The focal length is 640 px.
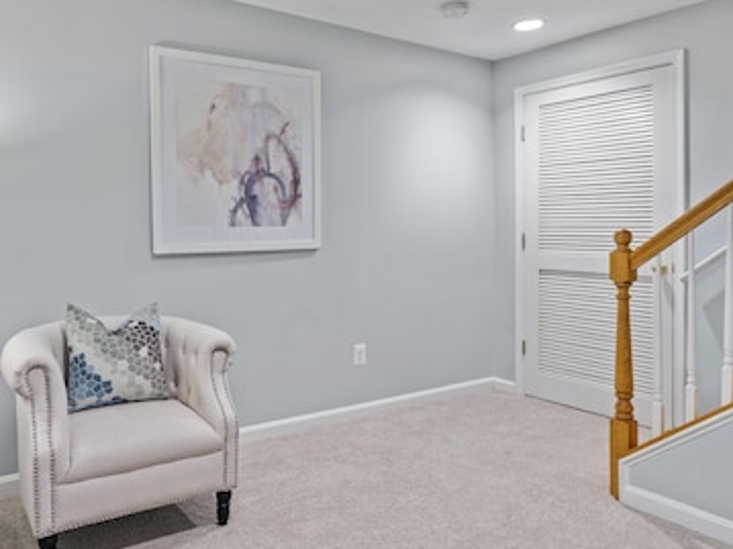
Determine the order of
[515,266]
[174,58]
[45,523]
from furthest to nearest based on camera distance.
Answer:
[515,266], [174,58], [45,523]

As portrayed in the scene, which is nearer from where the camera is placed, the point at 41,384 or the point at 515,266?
the point at 41,384

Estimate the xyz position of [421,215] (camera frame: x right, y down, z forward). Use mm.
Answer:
(336, -393, 4218)

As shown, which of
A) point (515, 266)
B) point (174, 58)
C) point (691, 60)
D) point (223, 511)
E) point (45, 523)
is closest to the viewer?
point (45, 523)

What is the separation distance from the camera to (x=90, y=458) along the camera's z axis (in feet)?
6.82

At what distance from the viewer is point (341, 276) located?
3.81 metres

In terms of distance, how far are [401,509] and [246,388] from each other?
109cm

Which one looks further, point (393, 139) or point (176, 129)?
point (393, 139)

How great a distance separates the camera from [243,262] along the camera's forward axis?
3364 mm

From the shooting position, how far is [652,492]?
277 centimetres

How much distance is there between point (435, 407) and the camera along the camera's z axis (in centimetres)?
422

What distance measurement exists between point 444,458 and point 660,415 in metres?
0.99

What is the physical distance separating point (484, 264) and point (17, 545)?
3.35 meters

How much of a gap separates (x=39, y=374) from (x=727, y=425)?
7.94ft

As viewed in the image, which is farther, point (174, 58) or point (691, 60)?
point (691, 60)

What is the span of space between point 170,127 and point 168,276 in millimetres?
738

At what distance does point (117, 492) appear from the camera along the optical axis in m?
2.16

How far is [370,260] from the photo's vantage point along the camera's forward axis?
3956 mm

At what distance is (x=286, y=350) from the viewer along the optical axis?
3.57 m

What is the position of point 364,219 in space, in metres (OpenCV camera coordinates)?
(-0.03, -0.34, 3.91)

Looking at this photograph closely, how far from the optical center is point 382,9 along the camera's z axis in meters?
3.41

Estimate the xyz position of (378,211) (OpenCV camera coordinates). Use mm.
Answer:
(58, -398, 3982)

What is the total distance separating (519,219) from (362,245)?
4.01 ft
